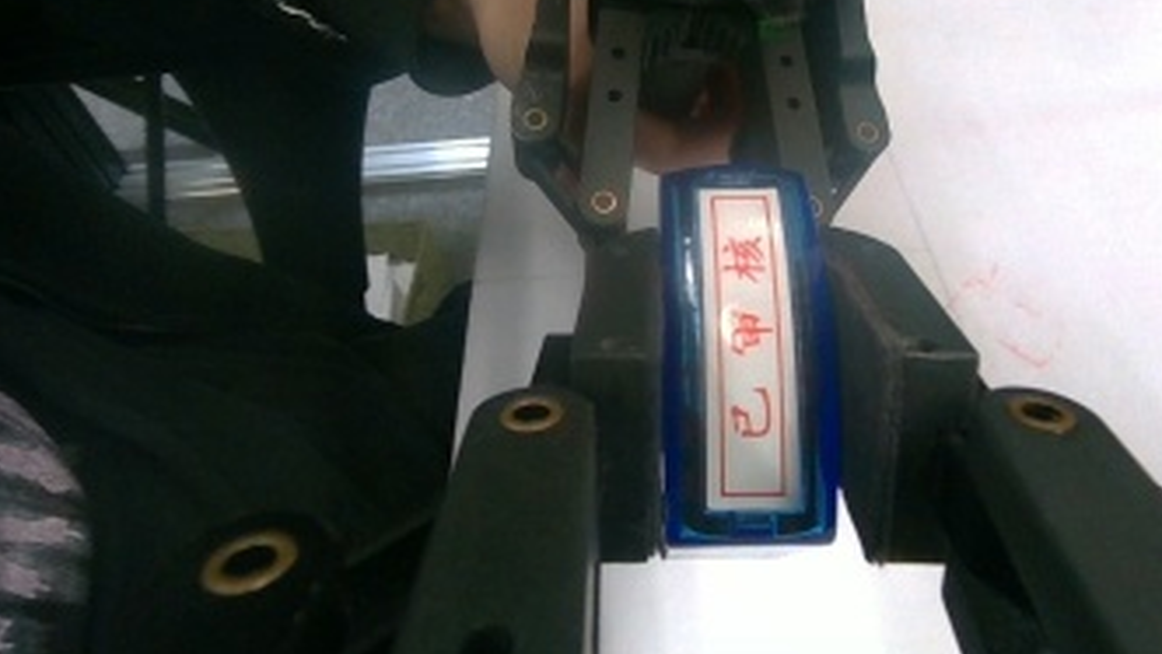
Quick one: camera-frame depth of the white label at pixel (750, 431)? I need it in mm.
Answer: 88 millimeters or so.
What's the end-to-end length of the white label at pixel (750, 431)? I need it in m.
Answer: Looks like 0.040 meters.
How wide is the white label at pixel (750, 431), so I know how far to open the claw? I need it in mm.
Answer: Around 10 millimeters across.
